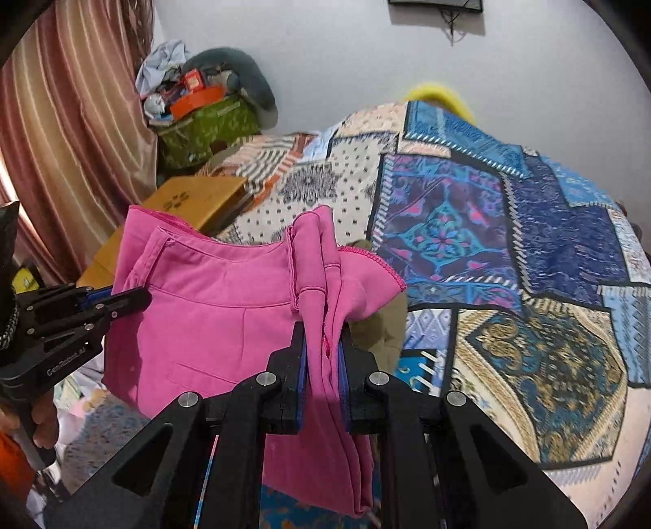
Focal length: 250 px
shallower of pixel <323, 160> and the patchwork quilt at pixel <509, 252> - The patchwork quilt at pixel <509, 252>
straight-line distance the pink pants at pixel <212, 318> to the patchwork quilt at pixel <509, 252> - 329 mm
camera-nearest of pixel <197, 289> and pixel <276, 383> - Pixel <276, 383>
